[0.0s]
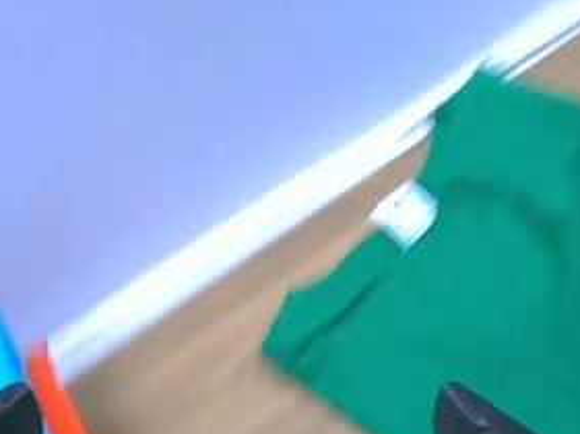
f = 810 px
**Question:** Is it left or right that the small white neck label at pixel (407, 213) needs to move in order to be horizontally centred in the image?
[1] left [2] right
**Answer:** 1

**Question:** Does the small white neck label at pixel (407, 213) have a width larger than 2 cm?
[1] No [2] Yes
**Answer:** 2

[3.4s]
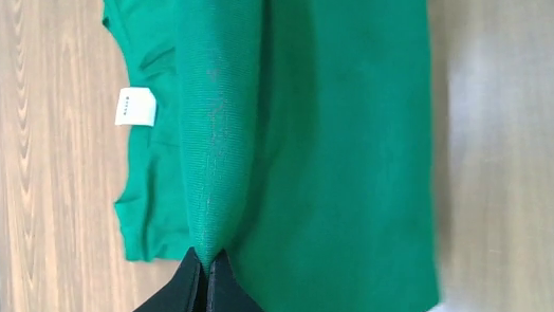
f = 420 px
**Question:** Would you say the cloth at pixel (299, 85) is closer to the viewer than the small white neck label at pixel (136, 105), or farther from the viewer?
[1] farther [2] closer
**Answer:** 2

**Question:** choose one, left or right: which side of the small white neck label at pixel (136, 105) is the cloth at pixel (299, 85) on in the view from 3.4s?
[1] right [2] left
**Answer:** 1

